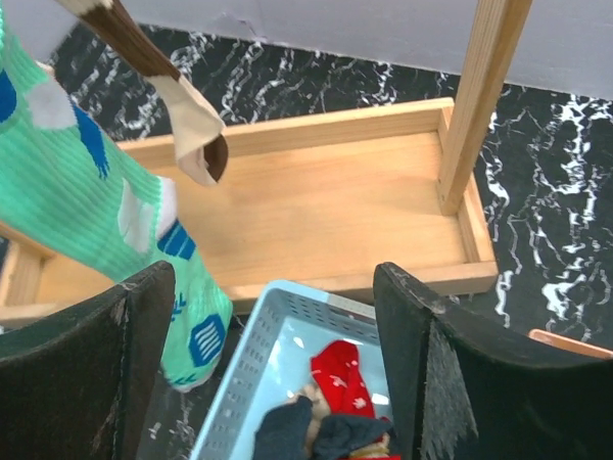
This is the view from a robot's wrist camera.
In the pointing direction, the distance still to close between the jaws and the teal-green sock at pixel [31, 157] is 6.7 centimetres.
